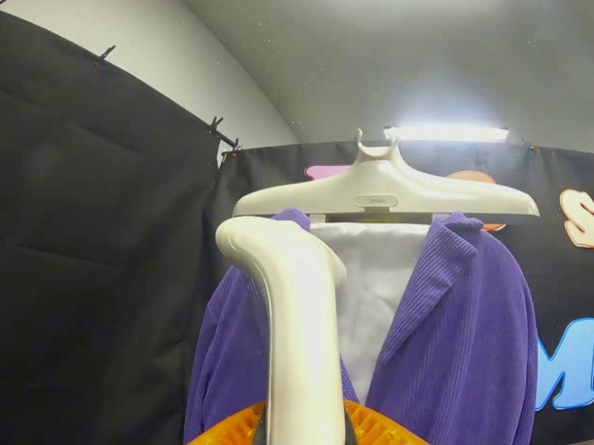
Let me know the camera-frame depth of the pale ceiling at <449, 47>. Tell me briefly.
Roughly 185.4 cm.
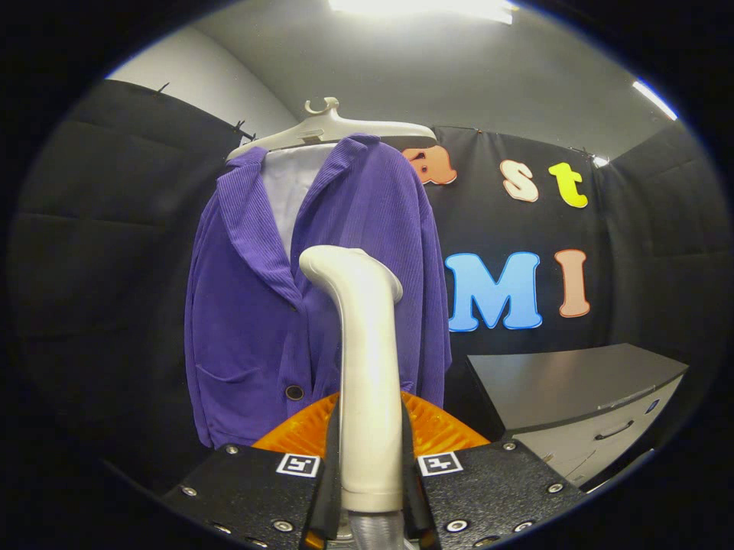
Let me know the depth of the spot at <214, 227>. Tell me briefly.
Roughly 30.9 cm.
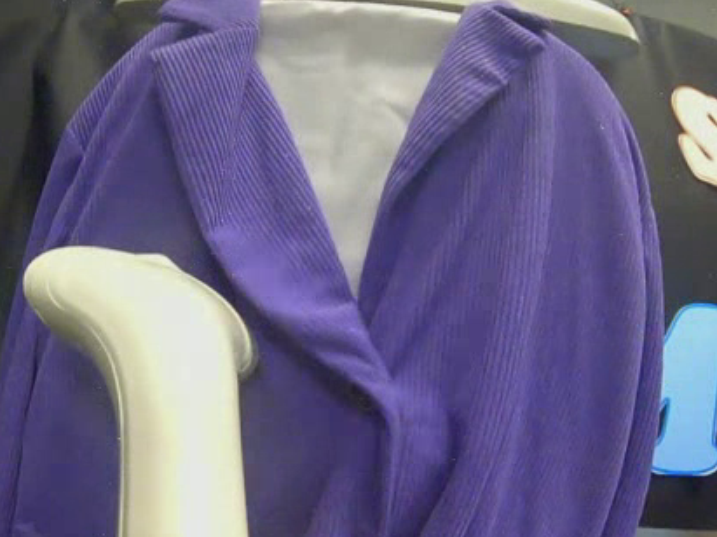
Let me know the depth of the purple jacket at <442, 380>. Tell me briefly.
Roughly 26.1 cm.
